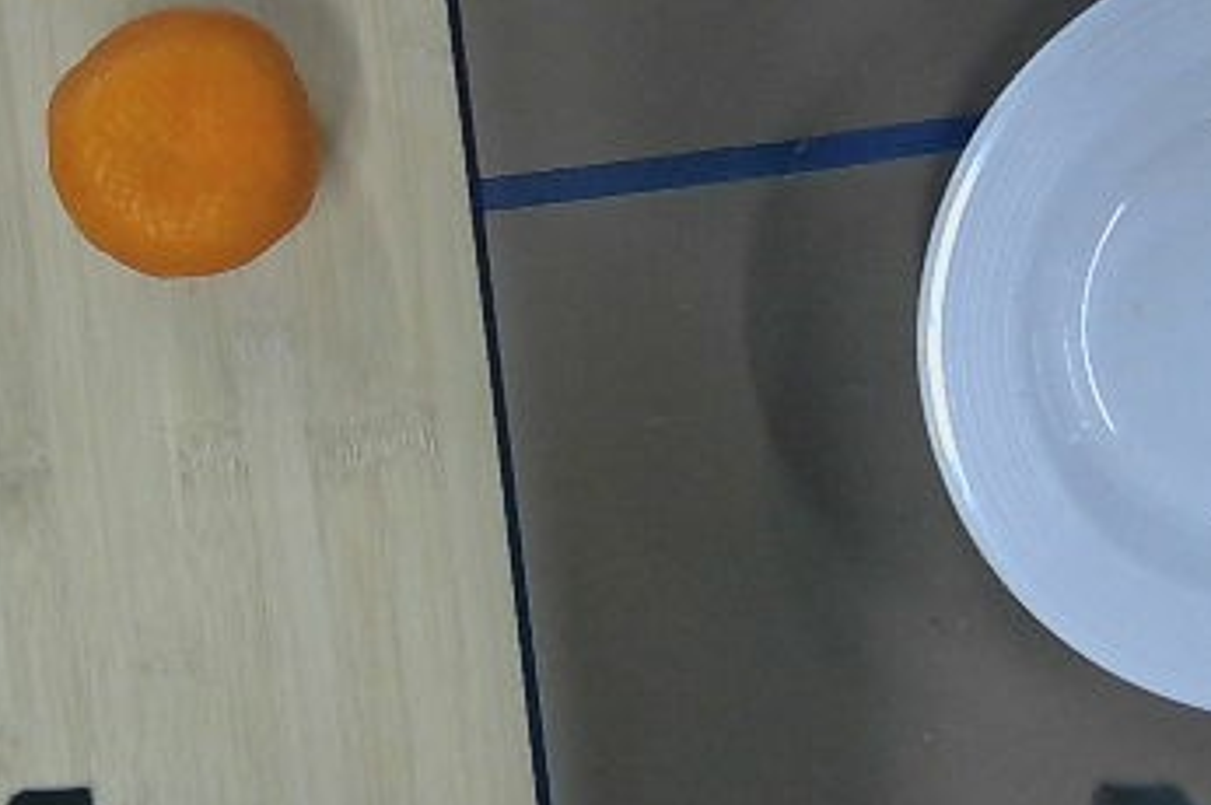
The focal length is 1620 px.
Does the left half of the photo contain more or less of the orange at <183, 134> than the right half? More.
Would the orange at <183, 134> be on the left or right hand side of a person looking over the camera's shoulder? Left.
